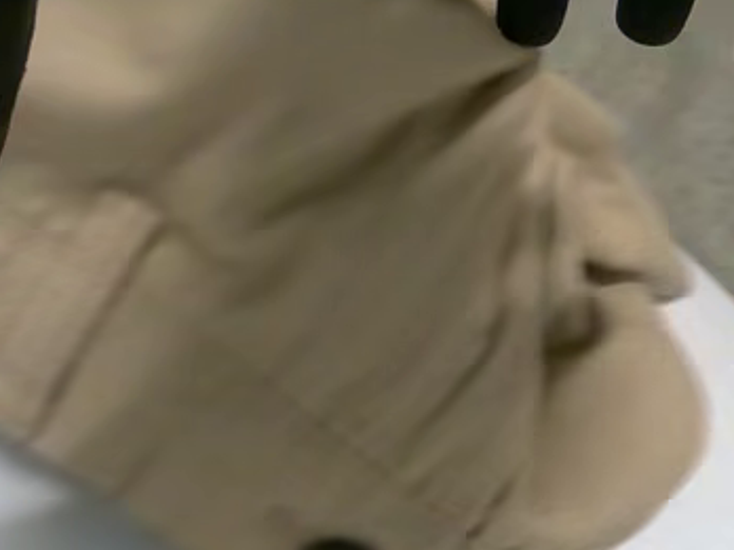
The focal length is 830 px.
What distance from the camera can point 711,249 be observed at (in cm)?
62.6

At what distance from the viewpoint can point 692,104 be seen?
2.059 feet

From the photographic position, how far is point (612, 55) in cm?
66.3

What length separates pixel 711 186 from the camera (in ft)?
2.046

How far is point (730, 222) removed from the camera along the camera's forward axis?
617 millimetres
